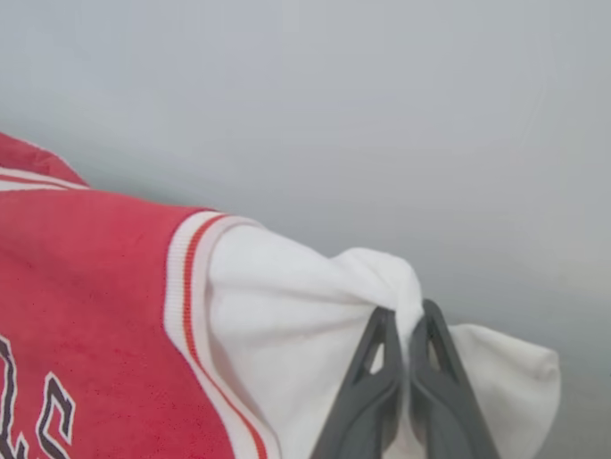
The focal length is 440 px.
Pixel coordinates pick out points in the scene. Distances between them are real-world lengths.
distance from the point at <300, 92> to the point at <453, 37>? No need to be exact.
13 centimeters
distance from the point at <416, 140> to the point at <233, 19>? No need to be exact.
16 centimeters
distance from the point at <606, 4> to the point at <383, 78>? No need to be exact.
15 centimeters
Can you tell me whether the point at <453, 37> or the point at <416, 140> is closer to the camera?
the point at <453, 37>
